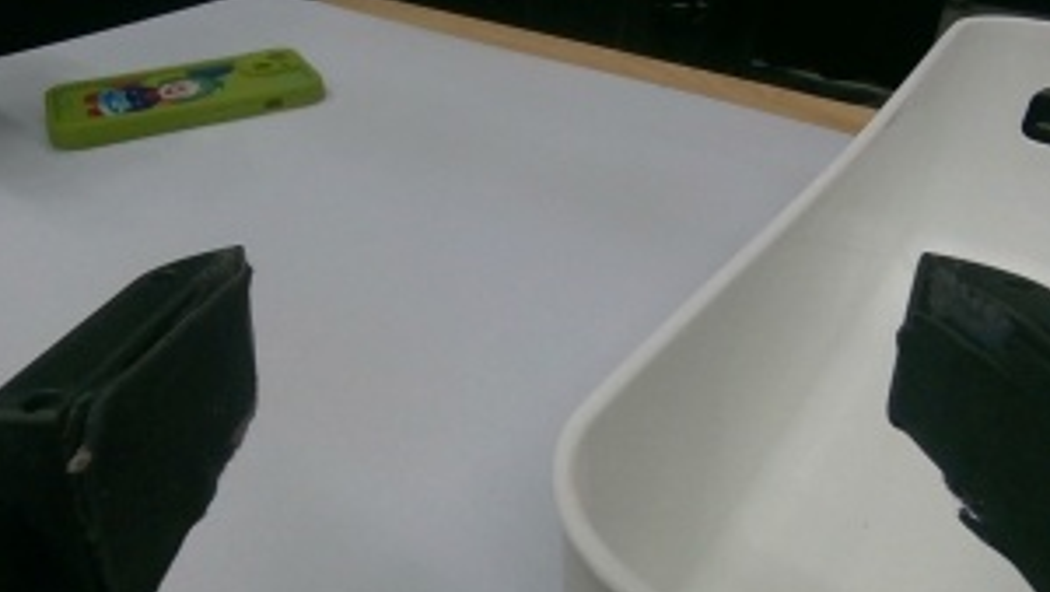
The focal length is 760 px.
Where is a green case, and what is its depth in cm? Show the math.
Location: (138, 103)
Opposite edges: (46, 120), (315, 75)
Apparent size = √((315 − 46)² + (120 − 75)²) = 273 px
Actual size ≈ 14.7 cm
Depth = focal length × actual size / apparent size = 760 × 14.7 / 273 = 40.9 cm
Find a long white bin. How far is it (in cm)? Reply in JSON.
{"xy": [771, 548], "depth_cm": 19.4}
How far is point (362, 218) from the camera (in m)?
0.34
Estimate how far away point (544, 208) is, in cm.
34.7
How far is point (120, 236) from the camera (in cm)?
32.9
